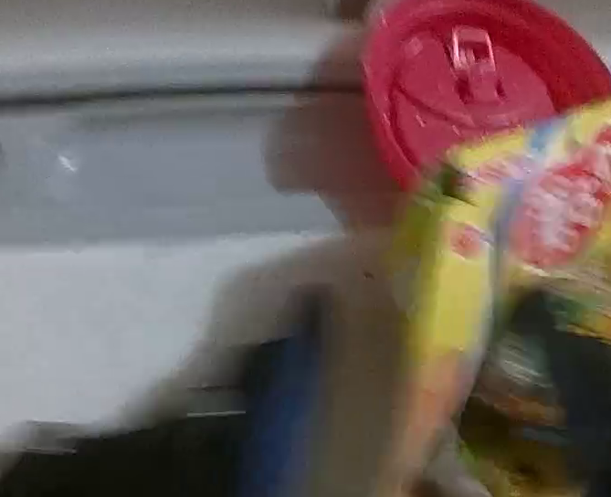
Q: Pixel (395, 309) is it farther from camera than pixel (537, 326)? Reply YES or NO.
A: YES
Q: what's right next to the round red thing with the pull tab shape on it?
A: a yellow package with red and white printing is right next to it, overlapping its lower edge.
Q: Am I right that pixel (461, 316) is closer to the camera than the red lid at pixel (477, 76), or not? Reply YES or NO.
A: YES
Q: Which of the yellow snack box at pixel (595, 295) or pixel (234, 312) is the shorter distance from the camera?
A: The yellow snack box at pixel (595, 295) is the nearer one.
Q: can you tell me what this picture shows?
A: it's a blurry close-up of a yellow package with red and white printing and a round red lid-like object, in front of a white and grey surface with dark shadowy shapes along the bottom.
